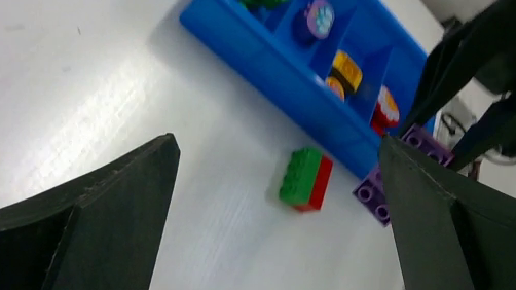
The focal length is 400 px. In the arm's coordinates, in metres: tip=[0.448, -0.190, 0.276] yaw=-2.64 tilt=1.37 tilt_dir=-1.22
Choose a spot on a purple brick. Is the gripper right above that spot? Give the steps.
Purple brick: pixel (417, 136)
Where the gripper would land: (108, 226)
Gap right in the image ≈ 0.135 m
Gap up in the image ≈ 0.041 m
Image right, in the arm's axes = (cos(yaw), sin(yaw)) = (cos(-2.64), sin(-2.64)) = (-0.877, -0.481)
Image up, in the arm's axes = (-sin(yaw), cos(yaw)) = (0.481, -0.877)
Move = gap right · image right + gap up · image up = 0.135 · (-0.877, -0.481) + 0.041 · (0.481, -0.877) = (-0.099, -0.101) m
Goal = tip + move = (0.448, -0.190) + (-0.099, -0.101) = (0.349, -0.291) m
Distance to move = √((-0.099)² + (-0.101)²) = 0.141 m
Lined up (within 0.02 m)? 0.141 ≥ 0.02, so no
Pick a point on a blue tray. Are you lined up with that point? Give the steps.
Blue tray: pixel (255, 42)
Where the gripper would land: (108, 226)
Gap right in the image ≈ 0.100 m
Gap up in the image ≈ 0.184 m
Image right, in the arm's axes = (cos(yaw), sin(yaw)) = (cos(-2.64), sin(-2.64)) = (-0.877, -0.481)
Image up, in the arm's axes = (-sin(yaw), cos(yaw)) = (0.481, -0.877)
Move = gap right · image right + gap up · image up = 0.100 · (-0.877, -0.481) + 0.184 · (0.481, -0.877) = (0.001, -0.209) m
Goal = tip + move = (0.448, -0.190) + (0.001, -0.209) = (0.449, -0.399) m
Distance to move = √(0.001² + (-0.209)²) = 0.209 m
Lined up (within 0.02 m)? 0.209 ≥ 0.02, so no
